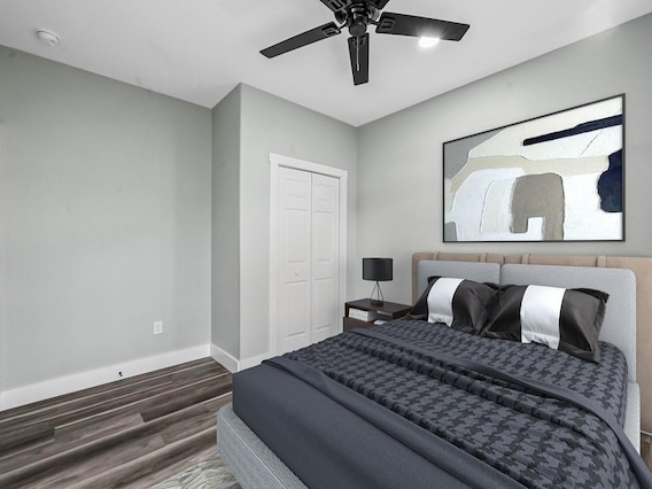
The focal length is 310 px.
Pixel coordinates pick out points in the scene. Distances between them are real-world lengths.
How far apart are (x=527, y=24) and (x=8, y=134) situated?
396 cm

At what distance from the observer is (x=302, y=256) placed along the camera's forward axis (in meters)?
3.52

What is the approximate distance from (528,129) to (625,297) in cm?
145

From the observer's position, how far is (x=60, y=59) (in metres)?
2.58

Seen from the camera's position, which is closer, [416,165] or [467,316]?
[467,316]

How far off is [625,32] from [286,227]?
10.1 feet

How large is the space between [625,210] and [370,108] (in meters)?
2.48

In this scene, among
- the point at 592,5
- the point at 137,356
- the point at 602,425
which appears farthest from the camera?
the point at 137,356

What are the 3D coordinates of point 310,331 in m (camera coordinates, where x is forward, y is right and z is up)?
(3.63, -0.18, -1.02)

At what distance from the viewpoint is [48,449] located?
1.93 metres

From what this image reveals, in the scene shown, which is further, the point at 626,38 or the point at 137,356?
the point at 137,356

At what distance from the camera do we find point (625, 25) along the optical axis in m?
2.14

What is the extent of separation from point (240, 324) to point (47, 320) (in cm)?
154

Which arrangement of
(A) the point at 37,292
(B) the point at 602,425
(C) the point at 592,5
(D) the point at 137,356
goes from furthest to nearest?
(D) the point at 137,356 → (A) the point at 37,292 → (C) the point at 592,5 → (B) the point at 602,425

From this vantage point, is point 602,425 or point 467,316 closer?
point 602,425

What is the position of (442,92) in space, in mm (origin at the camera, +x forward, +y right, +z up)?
(3111, 1176, 1537)

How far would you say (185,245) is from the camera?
3314 mm

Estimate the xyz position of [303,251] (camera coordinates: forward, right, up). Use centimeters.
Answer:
(353, -26, -9)

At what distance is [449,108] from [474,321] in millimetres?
2112

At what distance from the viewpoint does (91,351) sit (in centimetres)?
274

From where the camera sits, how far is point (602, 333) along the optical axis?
2087 mm

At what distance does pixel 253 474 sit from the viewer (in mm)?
1362

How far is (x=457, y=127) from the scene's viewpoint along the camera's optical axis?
3.02 metres
